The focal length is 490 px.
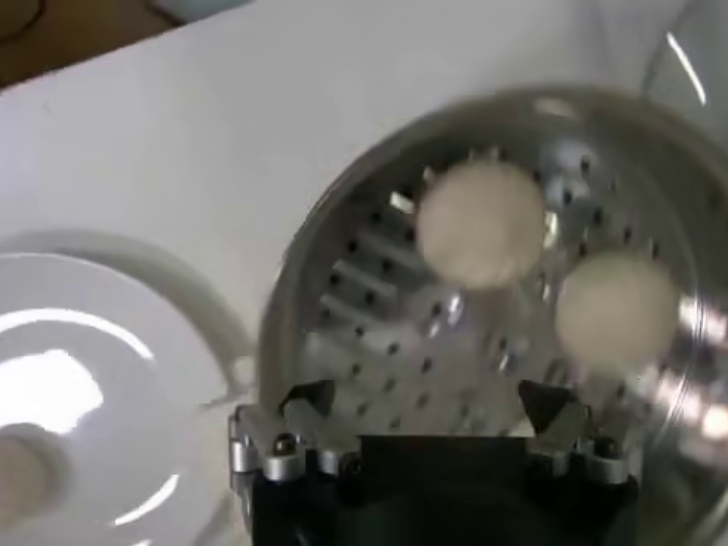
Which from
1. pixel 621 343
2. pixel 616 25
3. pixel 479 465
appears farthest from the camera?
pixel 616 25

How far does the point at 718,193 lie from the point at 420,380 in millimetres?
205

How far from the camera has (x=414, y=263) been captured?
305mm

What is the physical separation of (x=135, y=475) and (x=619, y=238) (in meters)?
0.468

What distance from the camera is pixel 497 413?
0.320 m

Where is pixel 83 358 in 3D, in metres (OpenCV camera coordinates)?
(-0.247, 0.075, 0.450)

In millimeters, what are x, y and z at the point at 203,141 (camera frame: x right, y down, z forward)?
(-135, -111, 425)

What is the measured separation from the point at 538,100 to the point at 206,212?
0.300 m

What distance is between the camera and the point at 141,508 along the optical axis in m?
0.480

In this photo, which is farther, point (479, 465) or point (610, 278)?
point (610, 278)

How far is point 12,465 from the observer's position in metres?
0.464

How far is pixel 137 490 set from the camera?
1.560 feet

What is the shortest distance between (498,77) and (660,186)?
188mm

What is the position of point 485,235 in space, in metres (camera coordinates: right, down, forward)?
(0.066, -0.020, 0.259)

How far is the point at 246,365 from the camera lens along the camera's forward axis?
45.8 centimetres

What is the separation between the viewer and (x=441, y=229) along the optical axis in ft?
0.888

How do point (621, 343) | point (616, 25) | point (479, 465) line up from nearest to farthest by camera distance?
point (479, 465) → point (621, 343) → point (616, 25)

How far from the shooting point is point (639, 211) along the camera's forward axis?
0.992 feet

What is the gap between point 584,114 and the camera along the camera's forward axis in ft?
0.813

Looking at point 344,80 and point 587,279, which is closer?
point 587,279

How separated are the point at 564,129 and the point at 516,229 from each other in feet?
0.250

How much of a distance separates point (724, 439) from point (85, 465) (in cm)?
51.9

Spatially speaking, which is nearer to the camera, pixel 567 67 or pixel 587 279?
pixel 587 279
